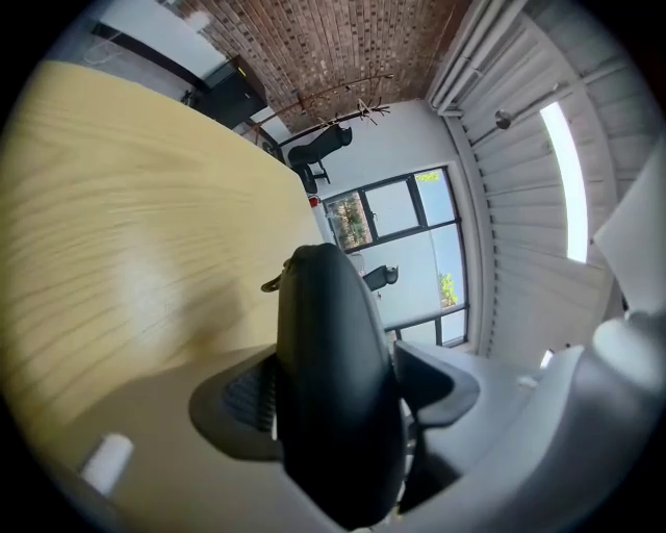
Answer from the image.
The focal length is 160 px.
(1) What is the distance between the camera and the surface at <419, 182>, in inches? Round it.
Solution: 84
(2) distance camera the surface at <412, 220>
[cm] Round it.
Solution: 230
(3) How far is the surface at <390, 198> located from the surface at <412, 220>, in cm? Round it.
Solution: 49
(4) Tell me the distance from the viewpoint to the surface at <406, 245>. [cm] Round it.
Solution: 240
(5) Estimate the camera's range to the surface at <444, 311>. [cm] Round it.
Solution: 258
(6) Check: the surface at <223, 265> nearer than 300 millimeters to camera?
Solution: yes
